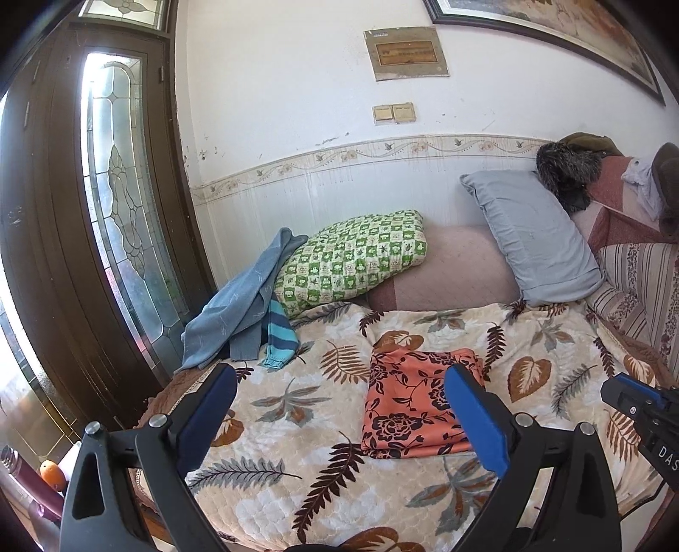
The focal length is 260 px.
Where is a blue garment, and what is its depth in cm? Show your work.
Position in the image: (281, 347)
Endpoints: (268, 332), (297, 336)
Apparent span = √((297 - 268)² + (336 - 332)²) = 29 px
True span ≈ 8.6 cm
Depth = focal length · true span / apparent span = 260 · 8.6 / 29 = 77.1 cm
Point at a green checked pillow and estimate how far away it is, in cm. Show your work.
Position in the image: (352, 255)
Endpoints: (275, 283), (423, 234)
Apparent span = √((423 - 275)² + (283 - 234)²) = 156 px
True span ≈ 49.5 cm
Depth = focal length · true span / apparent span = 260 · 49.5 / 156 = 82.5 cm
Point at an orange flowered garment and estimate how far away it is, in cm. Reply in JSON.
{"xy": [408, 420], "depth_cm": 38.8}
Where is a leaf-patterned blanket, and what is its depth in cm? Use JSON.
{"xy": [284, 476], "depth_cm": 35.8}
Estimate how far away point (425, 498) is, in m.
0.286
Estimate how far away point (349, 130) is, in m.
0.945
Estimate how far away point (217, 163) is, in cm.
111.5
